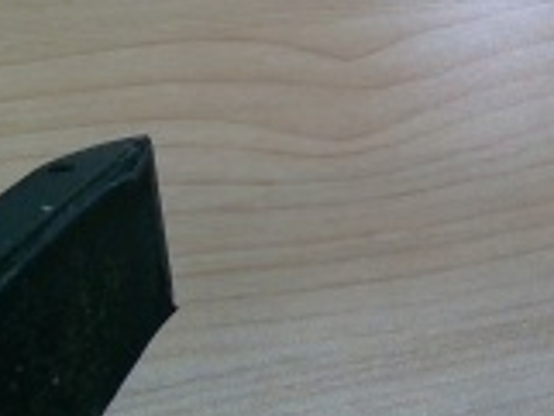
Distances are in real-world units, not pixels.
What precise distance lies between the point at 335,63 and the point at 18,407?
115 millimetres

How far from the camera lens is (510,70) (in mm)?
161

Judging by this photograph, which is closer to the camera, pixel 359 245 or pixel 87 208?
pixel 87 208

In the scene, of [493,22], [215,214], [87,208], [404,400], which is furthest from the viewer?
[493,22]

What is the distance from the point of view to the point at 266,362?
12.9cm

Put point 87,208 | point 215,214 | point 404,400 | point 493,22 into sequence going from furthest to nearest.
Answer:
point 493,22
point 215,214
point 404,400
point 87,208

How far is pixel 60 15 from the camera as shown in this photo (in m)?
0.19

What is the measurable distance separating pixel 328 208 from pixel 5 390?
8.3cm

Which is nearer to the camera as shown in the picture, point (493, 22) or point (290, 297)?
point (290, 297)

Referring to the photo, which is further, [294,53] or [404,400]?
[294,53]

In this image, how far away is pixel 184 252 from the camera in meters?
0.14

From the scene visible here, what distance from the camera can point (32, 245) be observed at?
75 mm

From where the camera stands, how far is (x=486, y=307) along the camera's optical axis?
0.416ft

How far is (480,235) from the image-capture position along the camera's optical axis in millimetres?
136

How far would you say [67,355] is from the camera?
3.13 inches

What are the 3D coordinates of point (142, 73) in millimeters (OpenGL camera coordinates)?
(-29, 30, -176)

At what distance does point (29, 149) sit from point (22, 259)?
9.9cm

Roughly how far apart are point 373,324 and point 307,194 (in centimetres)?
3.1

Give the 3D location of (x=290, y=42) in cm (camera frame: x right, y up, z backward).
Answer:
(0.3, 3.9, -17.6)

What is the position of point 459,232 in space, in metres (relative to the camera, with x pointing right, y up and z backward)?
(0.034, -0.005, -0.137)

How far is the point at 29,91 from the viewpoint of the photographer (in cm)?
17.8

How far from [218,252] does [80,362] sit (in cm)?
6.3

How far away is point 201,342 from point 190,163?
40 millimetres
